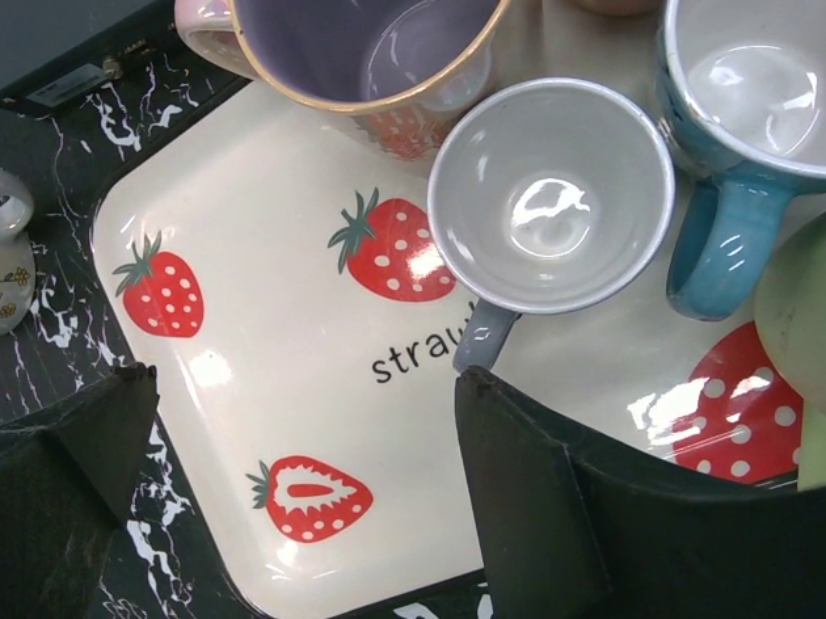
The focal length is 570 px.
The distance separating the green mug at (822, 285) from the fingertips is 13.4cm.
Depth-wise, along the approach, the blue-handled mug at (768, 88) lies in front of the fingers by 11.4cm.
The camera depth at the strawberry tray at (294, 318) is 29.4cm.
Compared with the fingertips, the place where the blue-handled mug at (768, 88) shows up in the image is higher.
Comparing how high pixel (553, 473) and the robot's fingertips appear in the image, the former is lower.
